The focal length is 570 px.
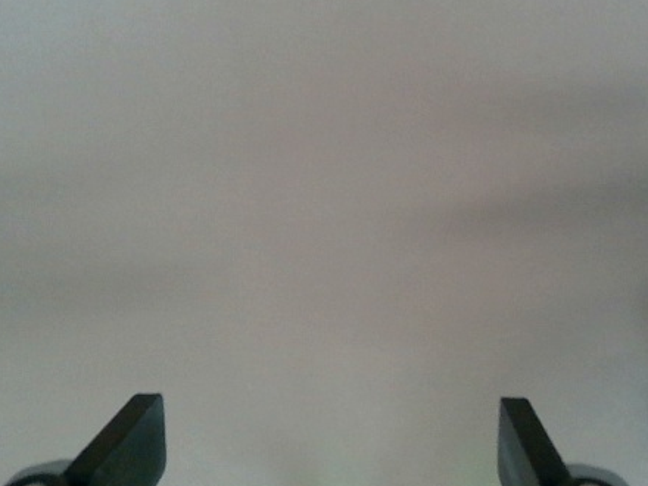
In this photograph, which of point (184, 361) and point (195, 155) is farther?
point (184, 361)

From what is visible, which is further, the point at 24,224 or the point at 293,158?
the point at 24,224

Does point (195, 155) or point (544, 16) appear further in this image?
point (195, 155)

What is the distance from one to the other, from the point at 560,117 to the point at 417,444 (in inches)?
14.20

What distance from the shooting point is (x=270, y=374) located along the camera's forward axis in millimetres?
572

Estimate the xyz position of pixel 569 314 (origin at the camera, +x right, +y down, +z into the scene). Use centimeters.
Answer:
(23.6, 6.9, 53.4)

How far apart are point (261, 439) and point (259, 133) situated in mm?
320

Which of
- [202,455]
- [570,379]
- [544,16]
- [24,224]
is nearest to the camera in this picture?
[544,16]

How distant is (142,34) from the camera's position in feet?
1.466

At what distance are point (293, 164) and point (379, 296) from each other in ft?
0.486

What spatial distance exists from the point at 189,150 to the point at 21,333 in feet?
0.806

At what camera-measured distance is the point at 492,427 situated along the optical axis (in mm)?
592

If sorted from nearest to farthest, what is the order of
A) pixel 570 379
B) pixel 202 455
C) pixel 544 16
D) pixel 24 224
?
1. pixel 544 16
2. pixel 24 224
3. pixel 570 379
4. pixel 202 455

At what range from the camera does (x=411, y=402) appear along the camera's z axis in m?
0.581

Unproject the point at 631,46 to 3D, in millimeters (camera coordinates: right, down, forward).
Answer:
(250, -160, 432)

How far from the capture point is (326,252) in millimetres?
516

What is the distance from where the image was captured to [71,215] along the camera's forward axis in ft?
1.675

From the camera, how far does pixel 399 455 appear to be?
1.998 feet

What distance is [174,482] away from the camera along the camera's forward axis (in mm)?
631

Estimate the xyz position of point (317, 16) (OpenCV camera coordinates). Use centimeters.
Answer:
(-0.5, -17.6, 43.5)

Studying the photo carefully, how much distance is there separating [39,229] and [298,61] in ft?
0.888

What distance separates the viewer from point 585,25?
0.428 m

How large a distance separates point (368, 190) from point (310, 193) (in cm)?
5.1
